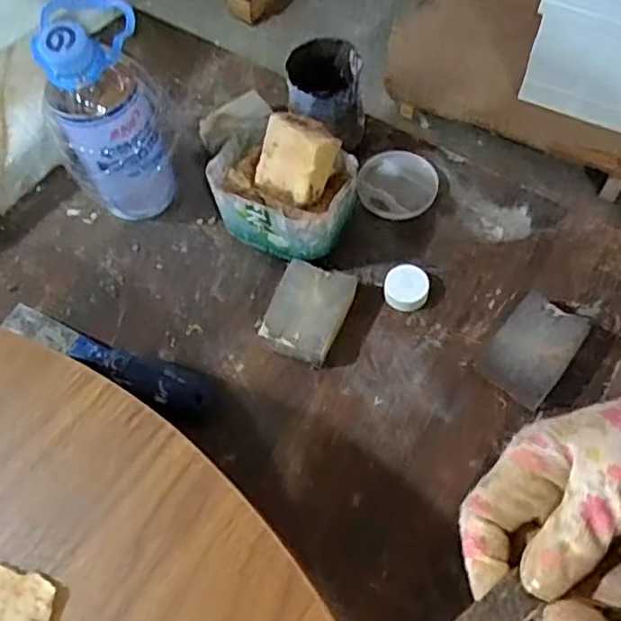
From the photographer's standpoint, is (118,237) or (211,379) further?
(118,237)

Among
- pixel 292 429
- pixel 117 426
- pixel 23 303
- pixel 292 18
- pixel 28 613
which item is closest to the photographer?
pixel 28 613

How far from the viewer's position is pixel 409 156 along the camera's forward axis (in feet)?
1.764

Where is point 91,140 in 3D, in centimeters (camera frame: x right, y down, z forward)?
(-15.4, -12.0, 45.1)

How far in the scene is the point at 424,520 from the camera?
1.372 ft

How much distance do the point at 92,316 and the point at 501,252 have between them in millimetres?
323

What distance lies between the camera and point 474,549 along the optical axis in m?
0.274

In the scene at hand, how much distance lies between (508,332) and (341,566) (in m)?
0.195

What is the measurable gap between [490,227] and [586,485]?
28.7 cm

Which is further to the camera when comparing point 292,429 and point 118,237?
point 118,237

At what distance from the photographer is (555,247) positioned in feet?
1.644

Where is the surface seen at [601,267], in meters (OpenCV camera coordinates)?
(0.224, -0.033, 0.491)

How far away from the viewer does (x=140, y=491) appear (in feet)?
1.048

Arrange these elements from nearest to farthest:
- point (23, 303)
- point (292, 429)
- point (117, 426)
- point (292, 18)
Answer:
1. point (117, 426)
2. point (292, 429)
3. point (23, 303)
4. point (292, 18)

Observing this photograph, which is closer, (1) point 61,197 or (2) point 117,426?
(2) point 117,426

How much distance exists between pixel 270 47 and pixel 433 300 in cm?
152.4

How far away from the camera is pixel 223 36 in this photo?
1679mm

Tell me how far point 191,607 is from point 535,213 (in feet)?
1.267

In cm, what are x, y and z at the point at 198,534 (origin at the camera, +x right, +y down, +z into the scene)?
(-5.4, 10.8, 30.7)

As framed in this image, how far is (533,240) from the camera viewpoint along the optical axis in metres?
0.505

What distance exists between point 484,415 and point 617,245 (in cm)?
17.9

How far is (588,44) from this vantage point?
4.142 feet

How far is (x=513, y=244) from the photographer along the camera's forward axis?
0.505 meters
